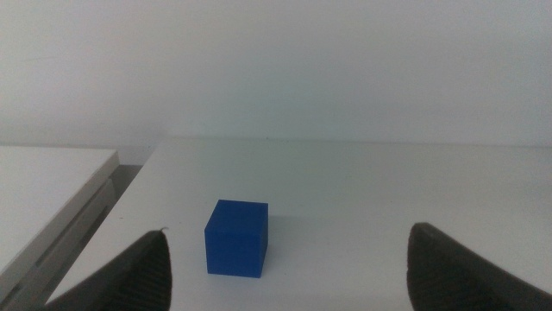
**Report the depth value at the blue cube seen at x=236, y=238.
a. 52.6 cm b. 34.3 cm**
b.

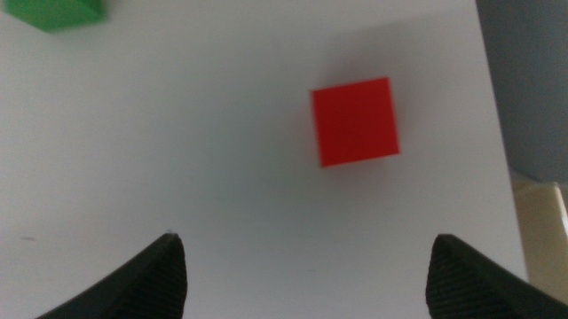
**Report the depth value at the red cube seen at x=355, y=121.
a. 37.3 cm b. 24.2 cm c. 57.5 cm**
b.

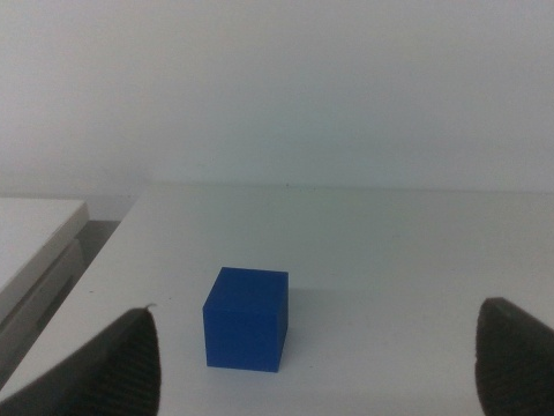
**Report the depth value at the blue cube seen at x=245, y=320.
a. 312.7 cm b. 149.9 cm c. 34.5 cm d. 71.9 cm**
c.

